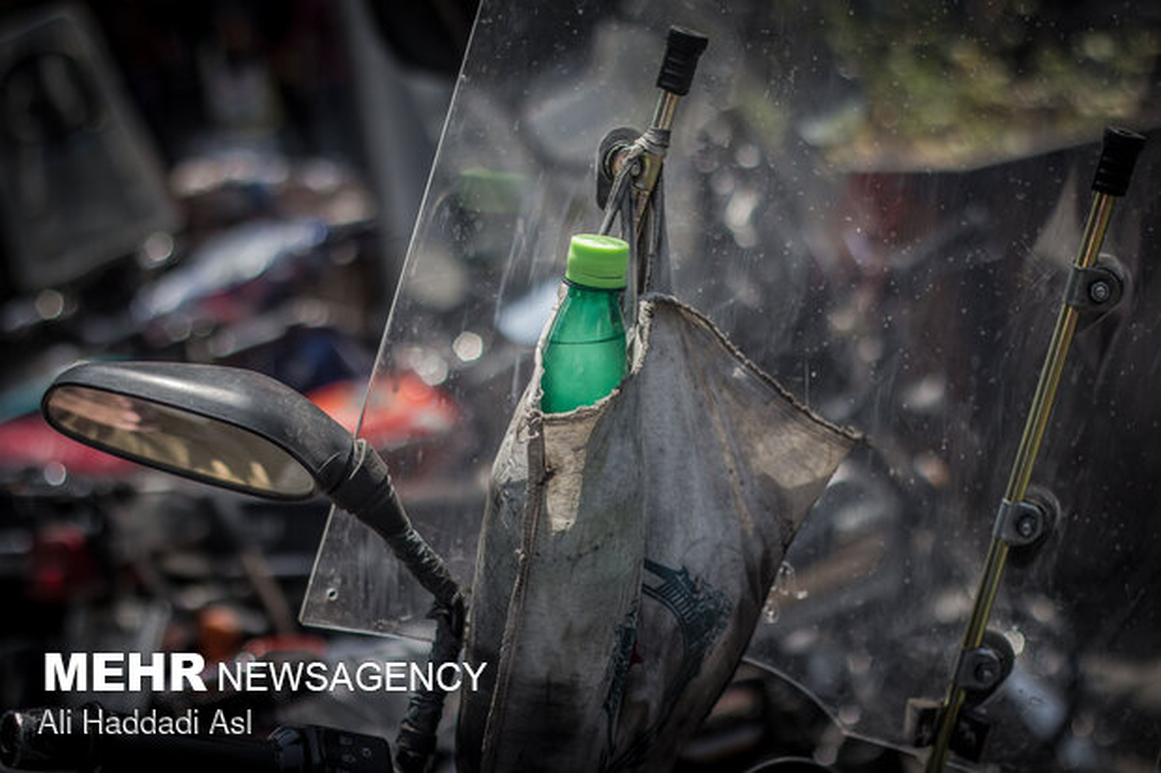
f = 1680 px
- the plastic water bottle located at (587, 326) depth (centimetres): 73
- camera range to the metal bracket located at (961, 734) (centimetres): 82
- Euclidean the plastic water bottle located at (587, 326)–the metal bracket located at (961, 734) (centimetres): 28
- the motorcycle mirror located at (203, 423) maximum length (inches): 5
